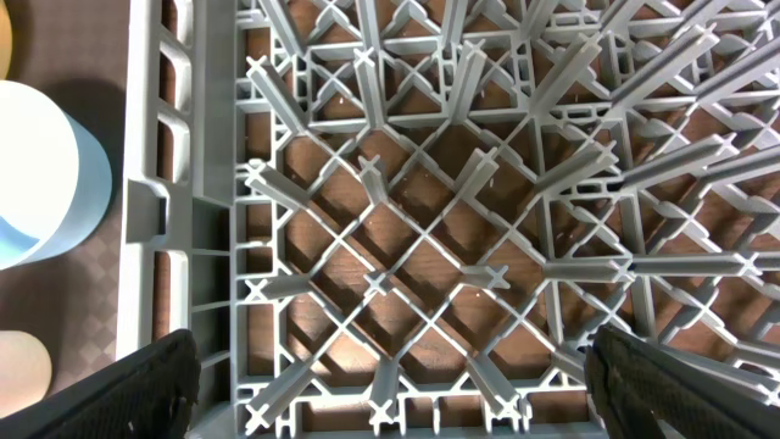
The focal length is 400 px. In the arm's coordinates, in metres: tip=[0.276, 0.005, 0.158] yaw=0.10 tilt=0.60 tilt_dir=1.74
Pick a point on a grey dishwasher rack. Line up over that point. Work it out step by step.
Grey dishwasher rack: pixel (402, 232)
Going straight down, the gripper lands at: (399, 314)
Offset right in the picture: about 0.002 m
Offset up in the picture: about 0.052 m
Picture right, in the arm's axes = (cos(yaw), sin(yaw)) = (cos(0.10), sin(0.10)) = (0.995, 0.100)
Picture up, in the arm's axes = (-sin(yaw), cos(yaw)) = (-0.100, 0.995)
Move = offset right * picture right + offset up * picture up = 0.002 * (0.995, 0.100) + 0.052 * (-0.100, 0.995) = (-0.003, 0.052) m
New position = tip + move = (0.276, 0.005) + (-0.003, 0.052) = (0.273, 0.057) m
Distance to move = sqrt((-0.003)^2 + 0.052^2) = 0.052 m
Already lined up (within 0.02 m)? 0.052 >= 0.02, so no
